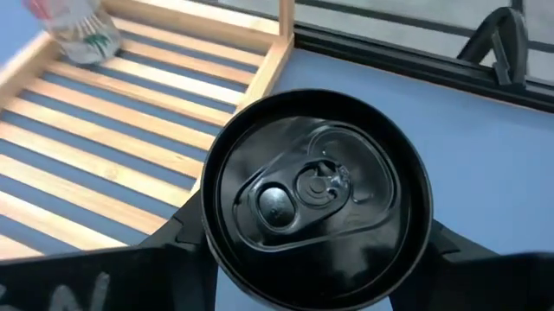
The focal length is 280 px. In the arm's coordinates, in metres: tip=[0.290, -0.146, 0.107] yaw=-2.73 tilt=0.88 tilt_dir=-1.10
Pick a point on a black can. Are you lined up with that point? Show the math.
Black can: pixel (316, 193)
Going straight down, the gripper lands at: (309, 203)
Error right in the image ≈ 0.001 m
Error up in the image ≈ -0.010 m (measured in the arm's xy plane; from this camera angle, the point appears above the landing spot)
Image right, in the arm's axes = (cos(yaw), sin(yaw)) = (cos(-2.73), sin(-2.73)) = (-0.916, -0.400)
Image up, in the arm's axes = (-sin(yaw), cos(yaw)) = (0.400, -0.916)
Move = error right * image right + error up * image up = 0.001 * (-0.916, -0.400) + (-0.010) * (0.400, -0.916) = (-0.005, 0.009) m
Target = tip + move = (0.290, -0.146) + (-0.005, 0.009) = (0.285, -0.137) m
Length of the move = sqrt((-0.005)^2 + 0.009^2) = 0.010 m
Lined up (within 0.02 m)? 0.010 < 0.02, so yes
